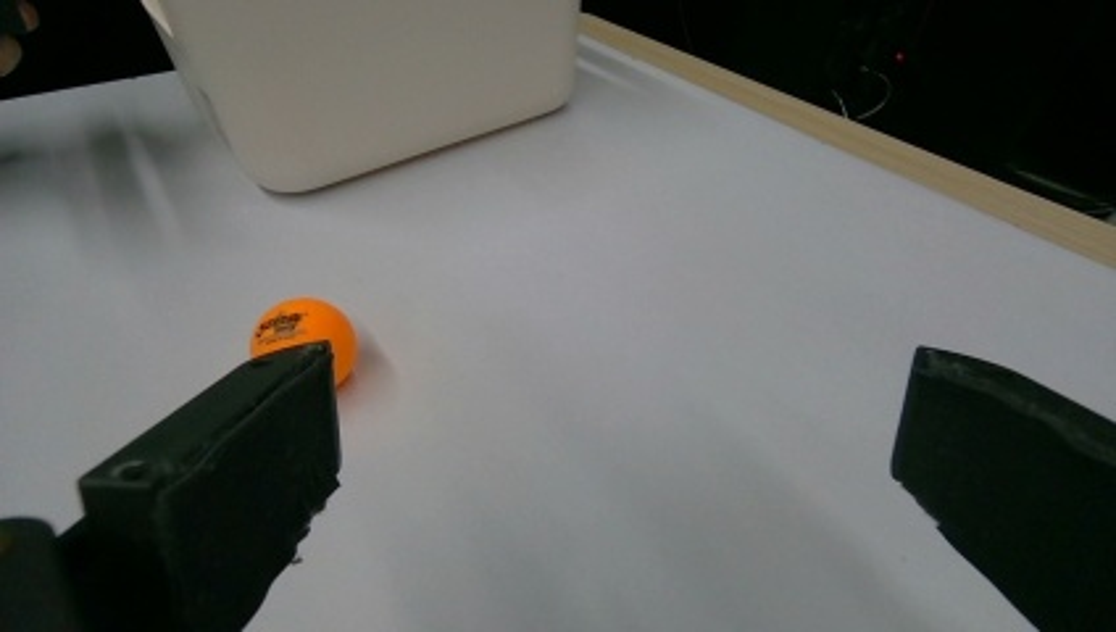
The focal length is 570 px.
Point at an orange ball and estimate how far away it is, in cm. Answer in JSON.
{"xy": [304, 322], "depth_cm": 21.9}
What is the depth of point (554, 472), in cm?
21.5
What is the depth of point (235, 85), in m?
0.290
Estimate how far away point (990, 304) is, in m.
0.284
